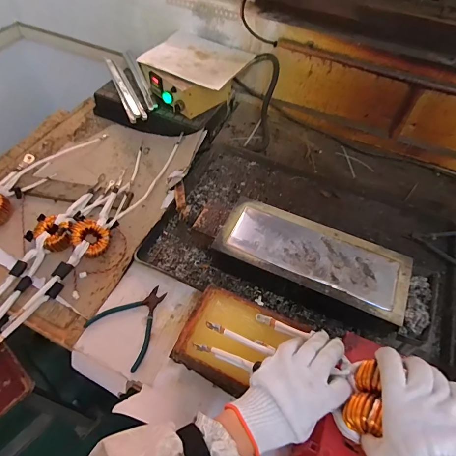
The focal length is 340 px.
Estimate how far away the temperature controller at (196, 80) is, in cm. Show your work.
Edges: (147, 51), (227, 100)
Real size across the line of sight: about 25.4 cm
Size in the image = sqrt((227 - 147)^2 + (100 - 51)^2) = 94 px
Distance = focal length * real size / size in the image = 340 * 25.4 / 94 = 91.9 cm
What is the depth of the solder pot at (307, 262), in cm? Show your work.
Edges: (221, 227), (407, 301)
Real size across the line of sight: about 37.8 cm
Size in the image = sqrt((407 - 221)^2 + (301 - 227)^2) = 200 px
Distance = focal length * real size / size in the image = 340 * 37.8 / 200 = 64.3 cm
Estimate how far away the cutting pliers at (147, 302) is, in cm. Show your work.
Edges: (158, 285), (132, 373)
Real size across the line of sight: about 16.4 cm
Size in the image = sqrt((158 - 132)^2 + (373 - 285)^2) = 92 px
Distance = focal length * real size / size in the image = 340 * 16.4 / 92 = 60.6 cm
